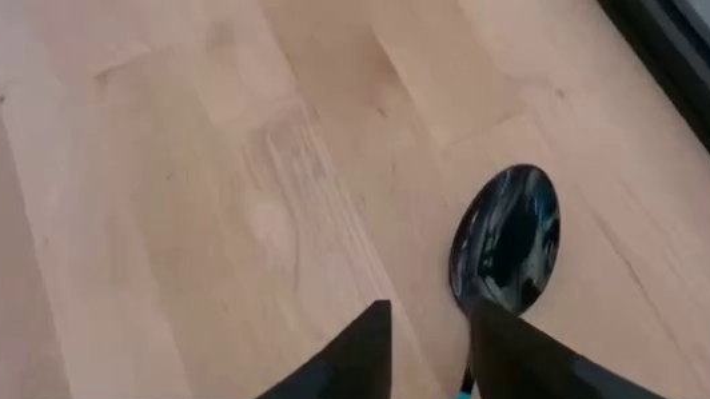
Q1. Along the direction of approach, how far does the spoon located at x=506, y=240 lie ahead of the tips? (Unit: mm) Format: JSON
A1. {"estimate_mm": 55}

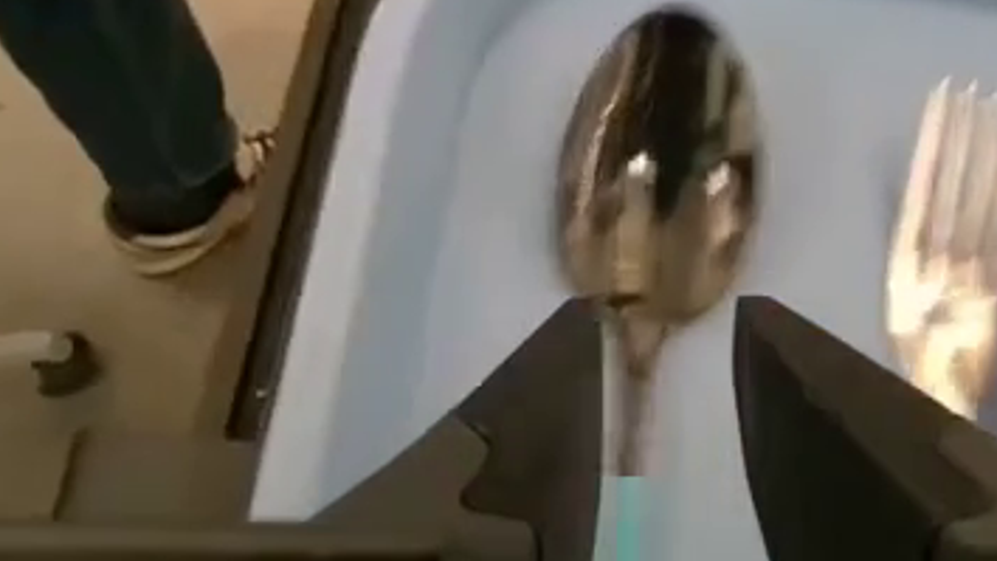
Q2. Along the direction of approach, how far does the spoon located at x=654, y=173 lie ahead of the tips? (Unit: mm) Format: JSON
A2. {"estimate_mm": 71}

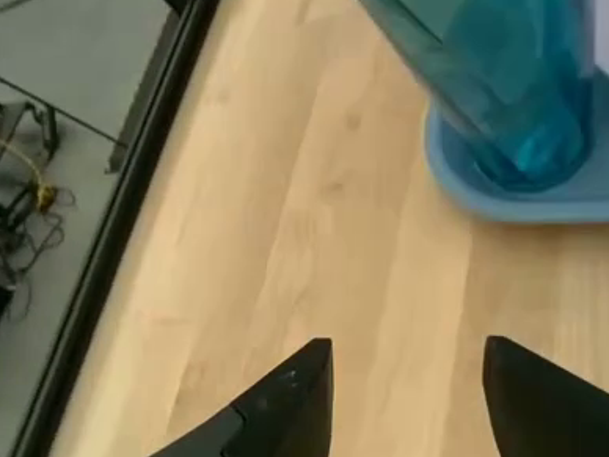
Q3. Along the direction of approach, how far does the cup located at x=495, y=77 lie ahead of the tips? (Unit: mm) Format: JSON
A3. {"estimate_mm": 104}

